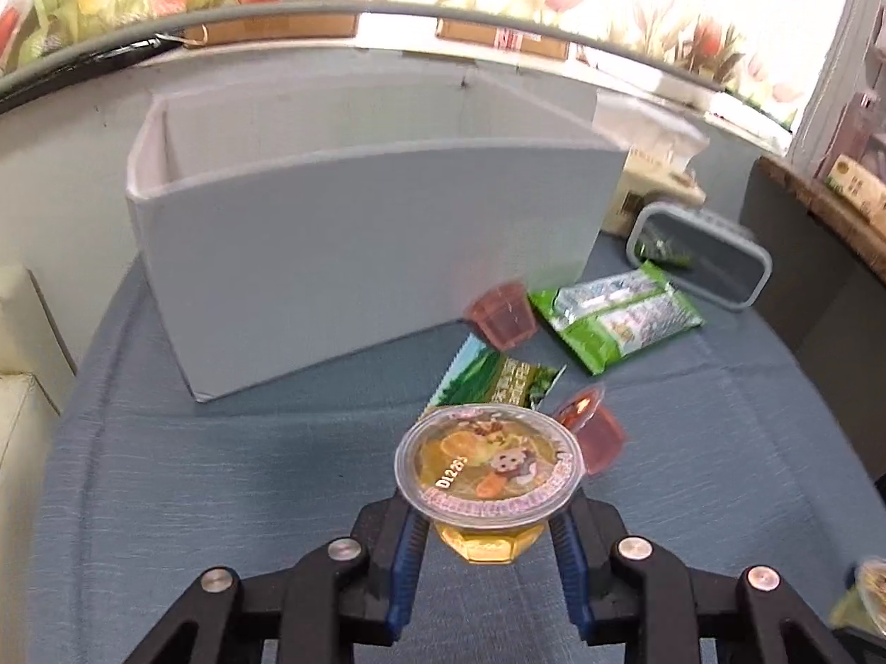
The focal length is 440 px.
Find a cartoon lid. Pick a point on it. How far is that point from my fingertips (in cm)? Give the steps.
Where the fingertips would meet: pixel (490, 467), depth ≈ 13.1 cm
Cartoon lid: pixel (471, 466), depth ≈ 10.4 cm
Ahead = object depth - fingertip depth = 10.4 - 13.1 = -2.7 cm
Right of the fingertips ≈ -0.5 cm
Down from the fingertips ≈ -0.7 cm
Straight-line distance = sqrt(ahead^2 + right^2 + down^2) = sqrt((-2.7)^2 + (-0.5)^2 + (-0.7)^2) = 2.8 cm
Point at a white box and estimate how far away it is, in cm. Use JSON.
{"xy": [321, 216], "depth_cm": 17.0}
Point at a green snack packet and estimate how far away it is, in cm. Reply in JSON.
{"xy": [479, 376], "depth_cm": 22.9}
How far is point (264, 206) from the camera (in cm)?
15.0
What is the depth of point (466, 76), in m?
0.357
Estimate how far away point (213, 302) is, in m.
0.163
